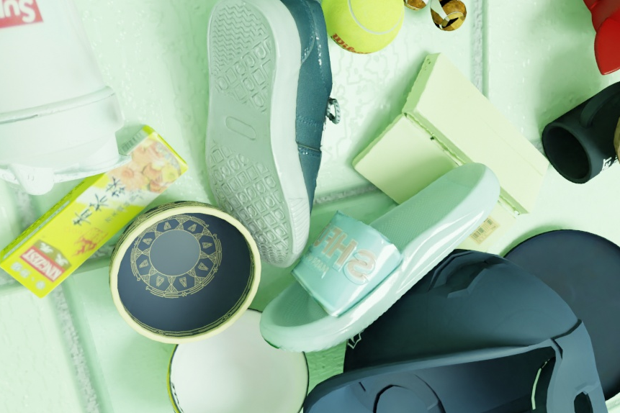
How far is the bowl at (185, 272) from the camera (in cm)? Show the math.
Edges: (109, 271), (261, 271)
Physical size across the line of sight ≈ 12.1 cm
Size in the image = 261 − 109 = 152 px
Focal length ≈ 660 px
Depth = focal length × physical size ÷ size in the image = 660 × 12.1 ÷ 152 = 52.5 cm
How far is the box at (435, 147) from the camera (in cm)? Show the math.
Edges: (398, 114), (532, 207)
Physical size across the line of sight ≈ 15.7 cm
Size in the image = √((532 − 398)² + (207 − 114)²) = 163 px
Depth = focal length × physical size ÷ size in the image = 660 × 15.7 ÷ 163 = 63.6 cm
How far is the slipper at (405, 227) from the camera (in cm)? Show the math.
Edges: (274, 346), (496, 176)
Physical size across the line of sight ≈ 23.6 cm
Size in the image = √((496 − 274)² + (346 − 176)²) = 280 px
Depth = focal length × physical size ÷ size in the image = 660 × 23.6 ÷ 280 = 55.6 cm
